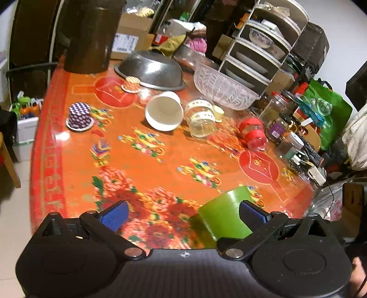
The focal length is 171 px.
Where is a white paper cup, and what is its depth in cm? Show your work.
Location: (165, 111)
Edge pixels: (145, 118), (182, 107)
Apparent span = sqrt((182 - 145)^2 + (118 - 107)^2) = 39 px
True span ≈ 7.2 cm
Distance = focal length * true span / apparent span = 171 * 7.2 / 39 = 31.6 cm
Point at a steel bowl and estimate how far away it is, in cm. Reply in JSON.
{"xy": [151, 68], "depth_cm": 44.3}
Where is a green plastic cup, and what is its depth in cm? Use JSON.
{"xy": [223, 215], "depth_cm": 17.6}
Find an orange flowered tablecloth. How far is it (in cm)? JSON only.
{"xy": [160, 160], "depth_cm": 27.9}
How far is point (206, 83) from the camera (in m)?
0.471
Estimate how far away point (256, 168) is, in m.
0.386
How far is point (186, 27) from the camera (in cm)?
56.7
